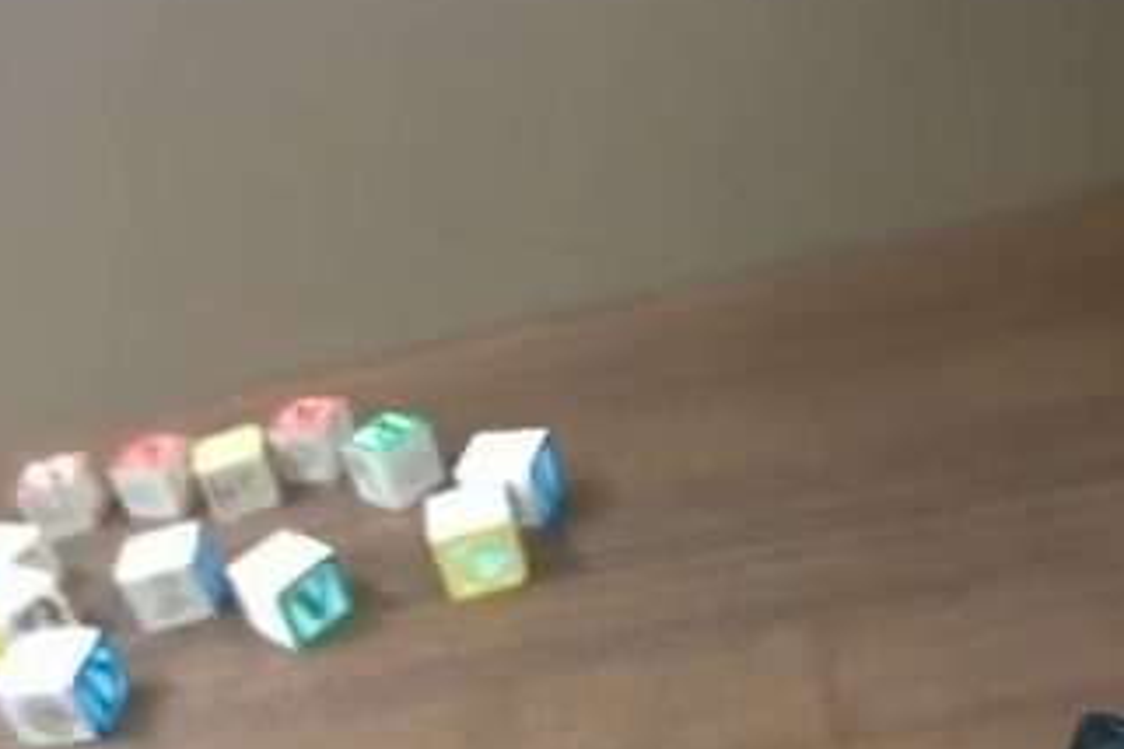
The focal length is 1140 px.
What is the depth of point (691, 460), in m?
0.469
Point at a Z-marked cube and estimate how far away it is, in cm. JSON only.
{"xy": [57, 684], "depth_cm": 40.0}
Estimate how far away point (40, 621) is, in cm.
46.0
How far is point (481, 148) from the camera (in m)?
0.592
